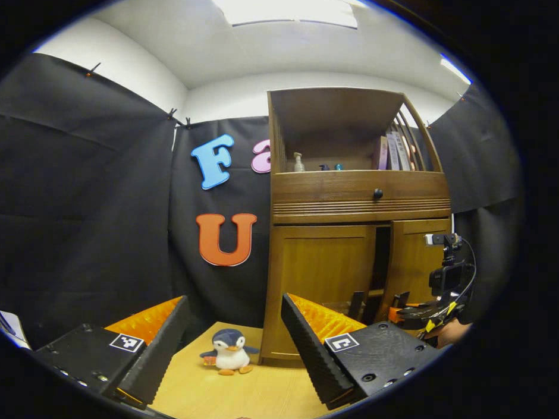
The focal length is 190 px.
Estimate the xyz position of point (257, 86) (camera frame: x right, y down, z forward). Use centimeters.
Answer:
(-14.1, -140.7, 153.9)

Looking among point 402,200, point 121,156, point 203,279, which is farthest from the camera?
point 203,279

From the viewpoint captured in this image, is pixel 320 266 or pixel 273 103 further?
pixel 273 103

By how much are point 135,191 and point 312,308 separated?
0.806m

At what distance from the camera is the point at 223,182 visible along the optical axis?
90.6 cm

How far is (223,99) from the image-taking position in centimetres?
155.2

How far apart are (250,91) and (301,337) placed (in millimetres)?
2043

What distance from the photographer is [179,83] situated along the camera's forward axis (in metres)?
1.472

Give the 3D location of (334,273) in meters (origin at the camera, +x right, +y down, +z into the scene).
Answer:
(0.142, 0.176, 0.434)

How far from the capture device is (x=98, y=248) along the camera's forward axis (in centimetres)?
42.2

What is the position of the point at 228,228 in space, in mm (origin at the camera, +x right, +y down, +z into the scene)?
(-240, 104, 874)

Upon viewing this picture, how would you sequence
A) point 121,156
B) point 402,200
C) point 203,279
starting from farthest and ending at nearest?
1. point 203,279
2. point 121,156
3. point 402,200

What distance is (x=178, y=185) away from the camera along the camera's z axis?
0.864 m

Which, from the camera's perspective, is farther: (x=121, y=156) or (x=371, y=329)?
(x=121, y=156)

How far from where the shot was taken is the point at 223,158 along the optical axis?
91.7cm

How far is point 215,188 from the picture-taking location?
0.905m

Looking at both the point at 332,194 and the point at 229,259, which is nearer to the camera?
the point at 332,194

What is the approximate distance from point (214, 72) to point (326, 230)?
7.145 ft

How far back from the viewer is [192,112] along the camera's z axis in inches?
61.66

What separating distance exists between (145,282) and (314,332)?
2.720 ft

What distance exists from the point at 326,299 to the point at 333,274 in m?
0.081

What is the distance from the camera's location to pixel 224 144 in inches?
36.66

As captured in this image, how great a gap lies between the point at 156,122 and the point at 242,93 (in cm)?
117.6
